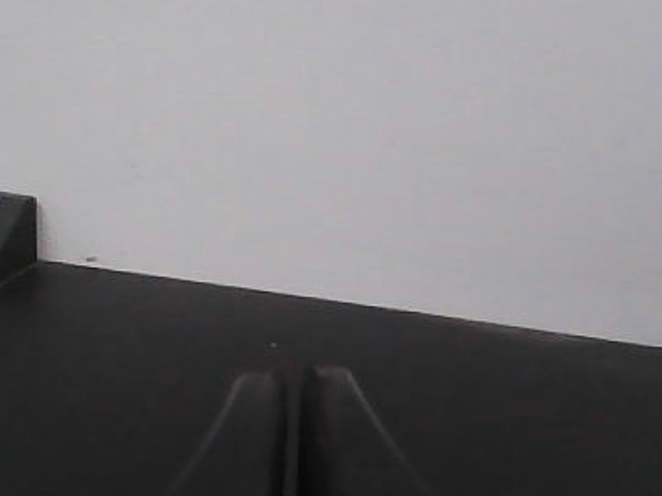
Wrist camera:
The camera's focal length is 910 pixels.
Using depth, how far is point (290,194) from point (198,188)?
93 millimetres

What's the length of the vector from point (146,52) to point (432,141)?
283 millimetres

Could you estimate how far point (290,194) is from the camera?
873 millimetres

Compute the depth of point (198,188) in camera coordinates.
885 millimetres

